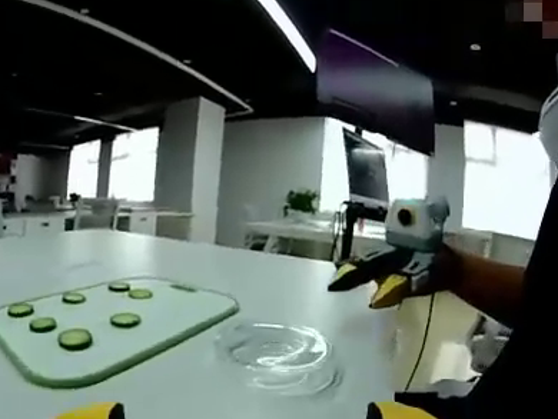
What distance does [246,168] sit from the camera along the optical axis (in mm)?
5449

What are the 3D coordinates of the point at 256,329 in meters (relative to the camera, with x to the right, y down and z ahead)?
(-0.023, 0.130, 0.310)

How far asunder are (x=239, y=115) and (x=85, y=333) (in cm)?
562.1

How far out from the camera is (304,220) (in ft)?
9.514

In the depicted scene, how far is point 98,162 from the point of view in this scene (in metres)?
5.455

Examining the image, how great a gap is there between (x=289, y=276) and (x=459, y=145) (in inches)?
189.22

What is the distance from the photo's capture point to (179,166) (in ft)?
15.029

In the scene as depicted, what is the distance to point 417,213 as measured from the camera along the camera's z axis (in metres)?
0.367

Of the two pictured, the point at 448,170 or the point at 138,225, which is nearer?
the point at 138,225

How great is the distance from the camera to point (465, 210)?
162.42 inches

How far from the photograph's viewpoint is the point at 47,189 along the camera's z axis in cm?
479.6

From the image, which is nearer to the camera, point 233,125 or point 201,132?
point 201,132

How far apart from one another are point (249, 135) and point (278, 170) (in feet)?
2.973

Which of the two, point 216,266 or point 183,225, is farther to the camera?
point 183,225

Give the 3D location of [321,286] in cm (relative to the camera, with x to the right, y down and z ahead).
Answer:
(7.9, 13.9, 53.7)

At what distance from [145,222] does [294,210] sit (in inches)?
64.55

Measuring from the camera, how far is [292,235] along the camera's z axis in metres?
2.299

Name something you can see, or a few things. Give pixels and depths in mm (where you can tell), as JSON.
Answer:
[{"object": "pale green cutting board", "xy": [152, 333], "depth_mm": 253}, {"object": "clear round petri dish", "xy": [275, 353]}]
